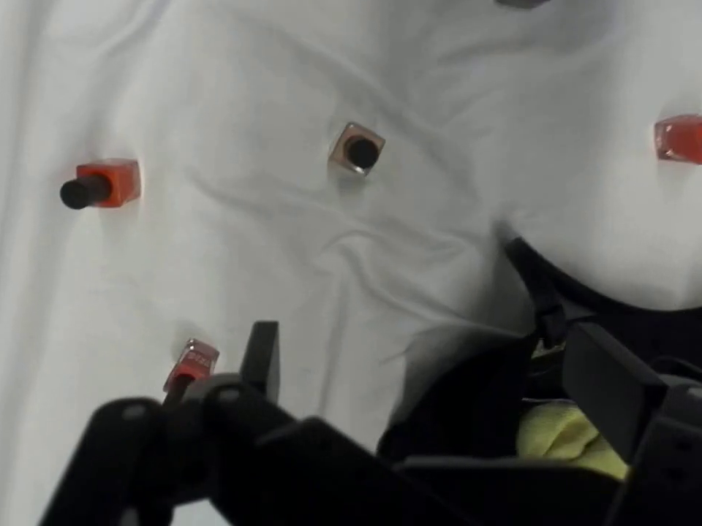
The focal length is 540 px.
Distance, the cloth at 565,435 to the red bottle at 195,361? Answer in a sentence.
The distance from the cloth at 565,435 to the red bottle at 195,361 is 277 millimetres.
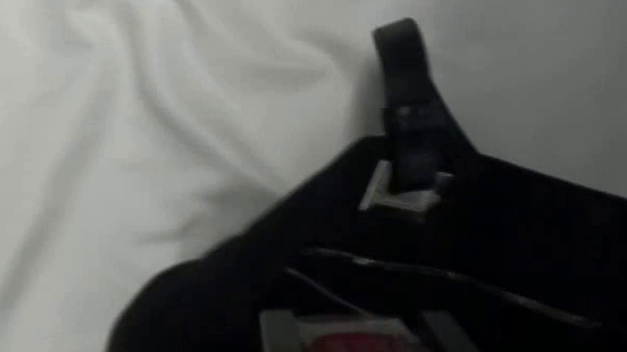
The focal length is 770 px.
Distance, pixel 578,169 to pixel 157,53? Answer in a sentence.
The distance from pixel 578,169 to pixel 157,53 is 185 millimetres.
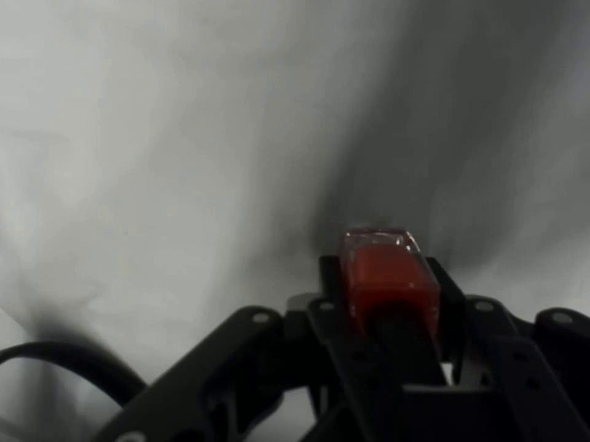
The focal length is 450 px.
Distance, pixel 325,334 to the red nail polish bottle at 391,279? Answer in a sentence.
The distance from pixel 325,334 to the red nail polish bottle at 391,279 is 37 millimetres.
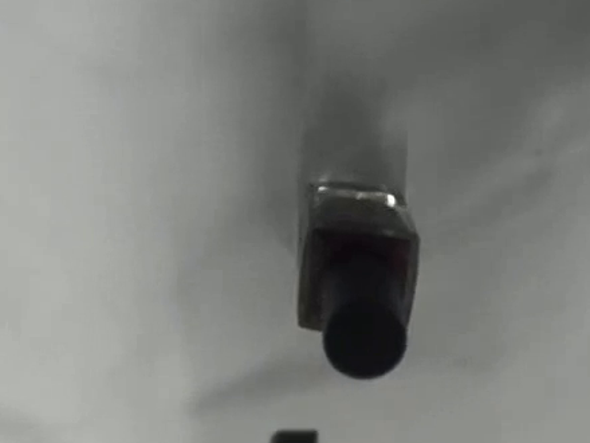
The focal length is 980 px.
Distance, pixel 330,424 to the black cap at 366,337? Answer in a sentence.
The distance from pixel 330,424 to the black cap at 366,337 is 96 millimetres.
